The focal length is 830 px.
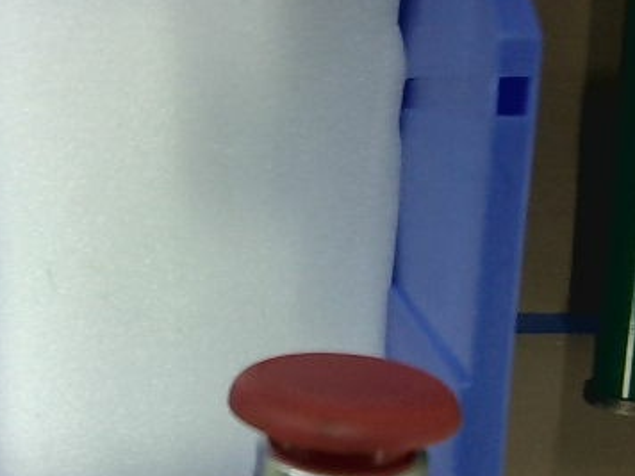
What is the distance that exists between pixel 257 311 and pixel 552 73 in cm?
16.2

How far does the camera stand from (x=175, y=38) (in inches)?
12.78

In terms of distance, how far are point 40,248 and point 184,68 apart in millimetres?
95

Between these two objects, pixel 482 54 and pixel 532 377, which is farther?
pixel 532 377

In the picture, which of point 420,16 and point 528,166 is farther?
point 420,16

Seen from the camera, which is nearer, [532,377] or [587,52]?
[587,52]

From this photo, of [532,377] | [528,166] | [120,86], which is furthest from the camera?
[532,377]

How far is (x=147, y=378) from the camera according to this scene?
1.149ft

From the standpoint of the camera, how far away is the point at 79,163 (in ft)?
1.085

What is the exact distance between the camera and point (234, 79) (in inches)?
12.99

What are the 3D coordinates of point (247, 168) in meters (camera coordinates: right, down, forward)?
(-0.029, -0.028, 0.337)

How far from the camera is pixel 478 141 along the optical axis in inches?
9.43

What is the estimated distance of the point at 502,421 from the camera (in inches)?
9.61

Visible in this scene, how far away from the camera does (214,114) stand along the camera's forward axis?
0.332 meters

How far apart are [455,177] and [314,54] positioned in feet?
0.322

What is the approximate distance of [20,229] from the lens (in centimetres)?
33.3

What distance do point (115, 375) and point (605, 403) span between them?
19.8 centimetres

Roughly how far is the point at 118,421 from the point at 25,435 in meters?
0.040

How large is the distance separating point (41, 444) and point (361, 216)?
0.169 m

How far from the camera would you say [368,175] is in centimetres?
34.2

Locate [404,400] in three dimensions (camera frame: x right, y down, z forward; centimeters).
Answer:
(1.5, 2.8, 14.2)

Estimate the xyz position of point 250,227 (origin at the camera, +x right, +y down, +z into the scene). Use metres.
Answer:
(-0.028, -0.004, 0.342)

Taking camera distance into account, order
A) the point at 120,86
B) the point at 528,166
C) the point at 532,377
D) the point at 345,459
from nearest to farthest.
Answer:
the point at 345,459 < the point at 528,166 < the point at 120,86 < the point at 532,377
